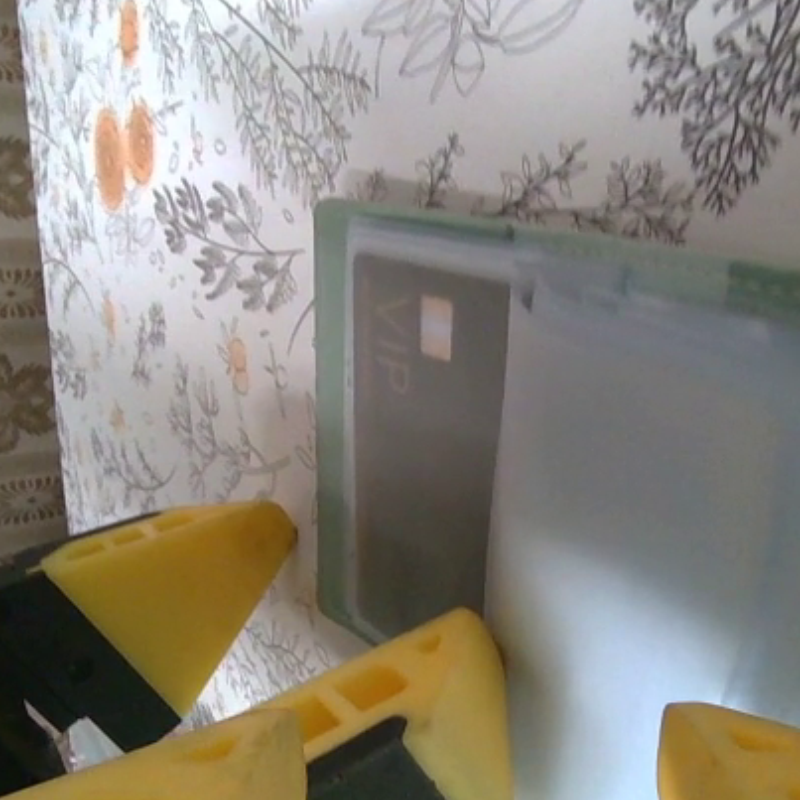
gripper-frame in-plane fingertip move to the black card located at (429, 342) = left by 9 millimetres and up by 25 millimetres
